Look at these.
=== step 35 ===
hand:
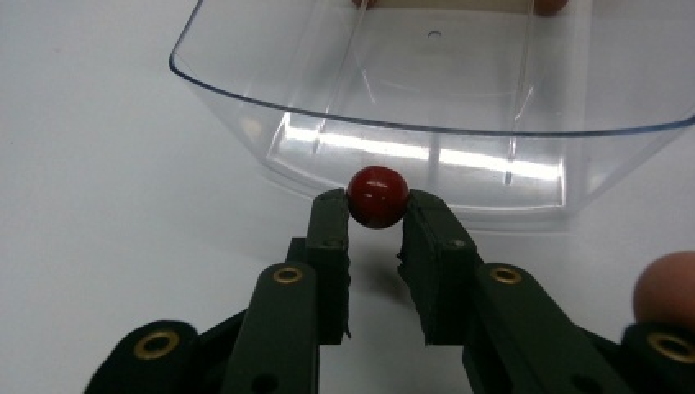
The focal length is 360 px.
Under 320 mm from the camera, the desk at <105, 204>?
yes
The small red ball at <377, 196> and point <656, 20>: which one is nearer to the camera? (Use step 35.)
It's the small red ball at <377, 196>.
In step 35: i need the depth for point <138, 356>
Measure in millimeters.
I'd say 53 mm.
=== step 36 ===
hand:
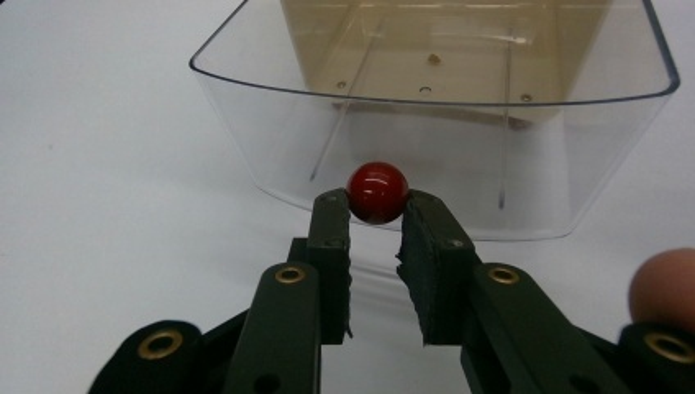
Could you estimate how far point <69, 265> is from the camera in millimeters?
Looks like 183 mm.
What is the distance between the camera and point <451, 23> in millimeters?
Close to 243 mm.
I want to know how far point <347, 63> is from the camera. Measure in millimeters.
It's 238 mm away.
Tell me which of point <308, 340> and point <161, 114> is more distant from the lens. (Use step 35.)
Point <161, 114> is the more distant one.
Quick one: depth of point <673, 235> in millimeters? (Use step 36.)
Point <673, 235> sits about 140 mm away.
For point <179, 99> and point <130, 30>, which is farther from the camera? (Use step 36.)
Point <130, 30> is deeper.
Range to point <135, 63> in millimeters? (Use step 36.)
About 284 mm.
